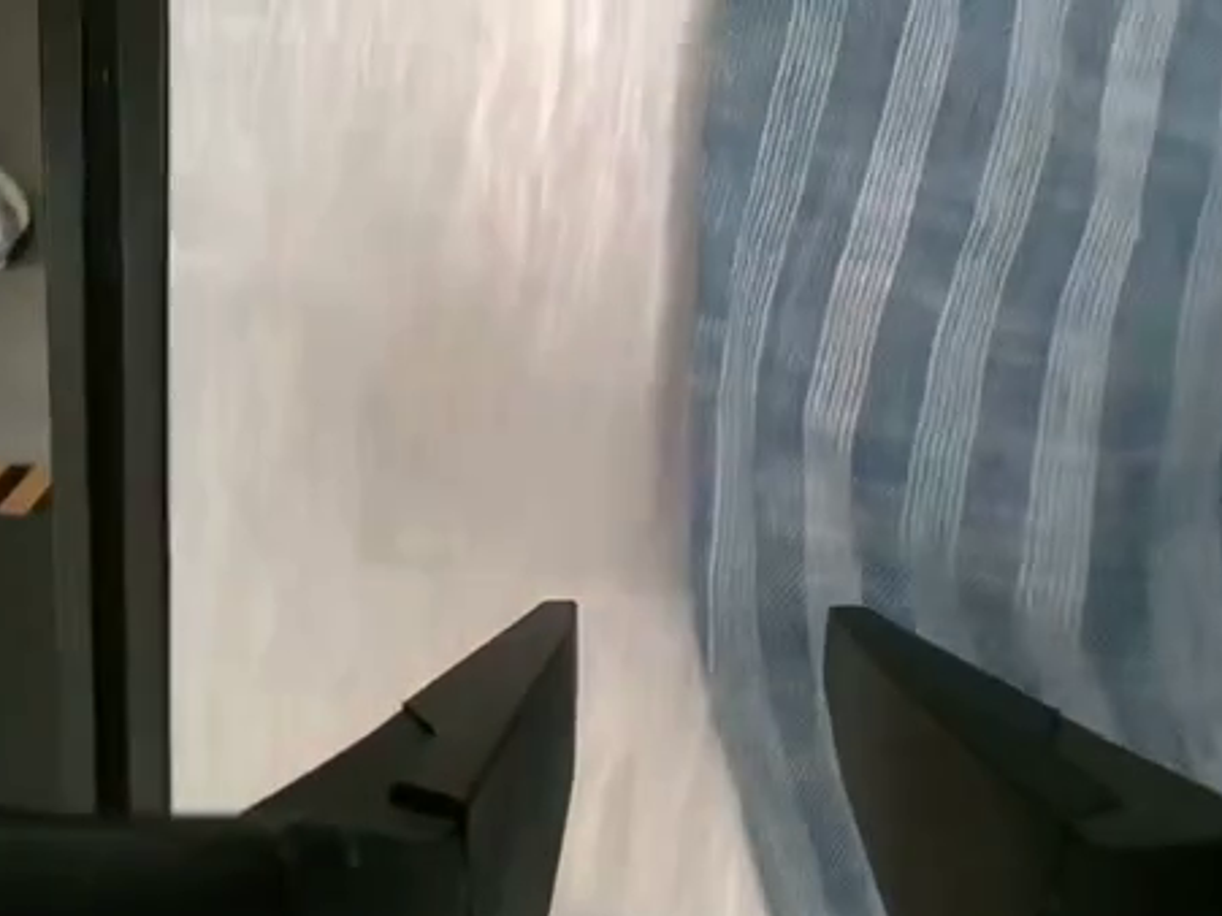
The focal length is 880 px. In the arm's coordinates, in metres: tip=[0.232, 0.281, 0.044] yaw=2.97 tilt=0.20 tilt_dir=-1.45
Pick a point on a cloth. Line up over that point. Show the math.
Cloth: pixel (1047, 407)
Where the gripper would land: (691, 569)
Gap right in the image ≈ 0.054 m
Gap up in the image ≈ 0.026 m
Image right, in the arm's axes = (cos(yaw), sin(yaw)) = (cos(2.97), sin(2.97)) = (-0.985, 0.171)
Image up, in the arm's axes = (-sin(yaw), cos(yaw)) = (-0.171, -0.985)
Move = gap right × image right + gap up × image up = 0.054 × (-0.985, 0.171) + 0.026 × (-0.171, -0.985) = (-0.058, -0.016) m
New position = tip + move = (0.232, 0.281) + (-0.058, -0.016) = (0.174, 0.265) m
Distance to move = √((-0.058)² + (-0.016)²) = 0.060 m
Lined up to begin with (within 0.02 m)? 0.060 ≥ 0.02, so no
